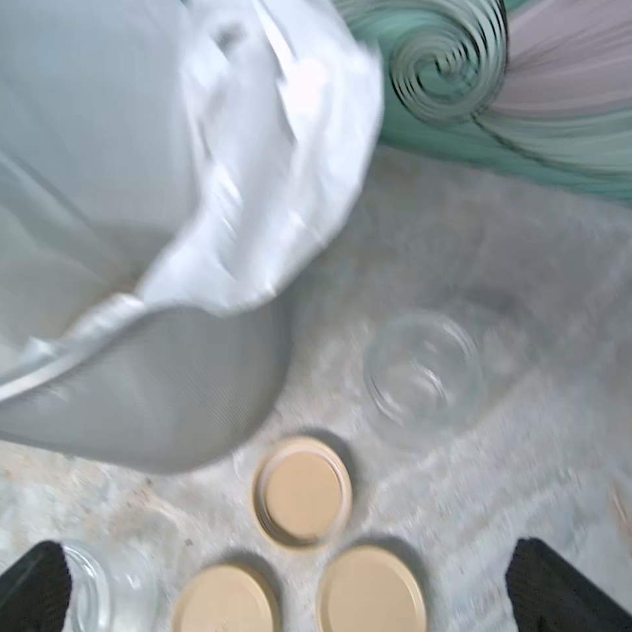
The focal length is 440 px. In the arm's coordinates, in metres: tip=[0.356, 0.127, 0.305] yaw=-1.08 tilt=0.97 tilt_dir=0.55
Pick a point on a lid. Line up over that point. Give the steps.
Lid: at (372, 611)
Going straight down, the gripper lands at: (314, 572)
Gap right in the picture ~ 0.044 m
Gap up in the picture ~ -0.024 m
Picture right, in the arm's axes = (cos(yaw), sin(yaw)) = (cos(-1.08), sin(-1.08)) = (0.471, -0.882)
Picture up, in the arm's axes = (-sin(yaw), cos(yaw)) = (0.882, 0.471)
Move = gap right * picture right + gap up * picture up = 0.044 * (0.471, -0.882) + (-0.024) * (0.882, 0.471) = (0.000, -0.050) m
Target = tip + move = (0.356, 0.127) + (0.000, -0.050) = (0.356, 0.077) m
Distance to move = sqrt(0.000**2 + (-0.050)**2) = 0.050 m
Lined up already (within 0.02 m)? 0.050 >= 0.02, so no
